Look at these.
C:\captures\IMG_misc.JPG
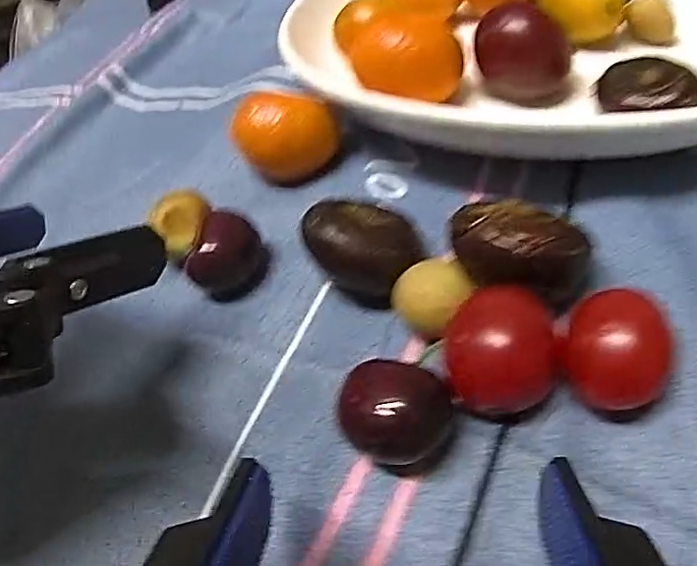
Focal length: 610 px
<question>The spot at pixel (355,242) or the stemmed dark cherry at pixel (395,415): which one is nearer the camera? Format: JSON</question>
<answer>{"estimate": "stemmed dark cherry at pixel (395,415)"}</answer>
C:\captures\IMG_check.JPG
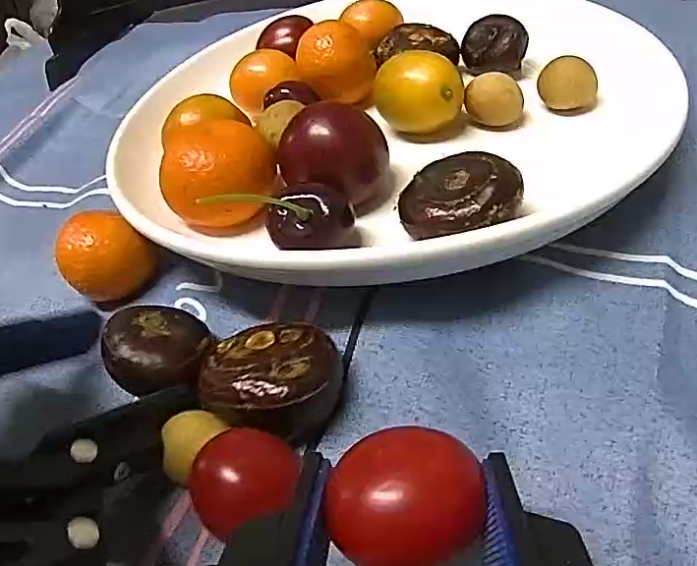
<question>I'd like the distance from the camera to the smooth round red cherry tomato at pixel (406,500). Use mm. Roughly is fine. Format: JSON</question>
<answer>{"estimate_mm": 98}</answer>
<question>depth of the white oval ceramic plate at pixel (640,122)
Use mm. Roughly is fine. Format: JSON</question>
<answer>{"estimate_mm": 216}</answer>
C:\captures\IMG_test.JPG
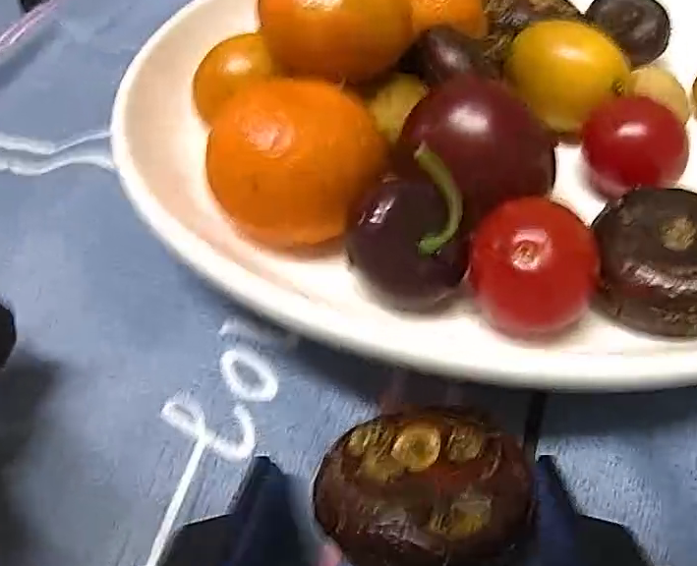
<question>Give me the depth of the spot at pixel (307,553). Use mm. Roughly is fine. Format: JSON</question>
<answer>{"estimate_mm": 115}</answer>
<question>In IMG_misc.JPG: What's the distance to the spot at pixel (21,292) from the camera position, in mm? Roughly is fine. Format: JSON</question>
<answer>{"estimate_mm": 113}</answer>
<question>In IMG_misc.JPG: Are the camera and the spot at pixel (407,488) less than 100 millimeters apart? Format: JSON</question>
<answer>{"estimate": false}</answer>
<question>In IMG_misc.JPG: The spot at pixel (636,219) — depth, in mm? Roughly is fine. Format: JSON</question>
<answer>{"estimate_mm": 182}</answer>
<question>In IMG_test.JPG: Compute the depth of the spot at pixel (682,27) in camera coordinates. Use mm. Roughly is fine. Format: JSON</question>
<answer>{"estimate_mm": 215}</answer>
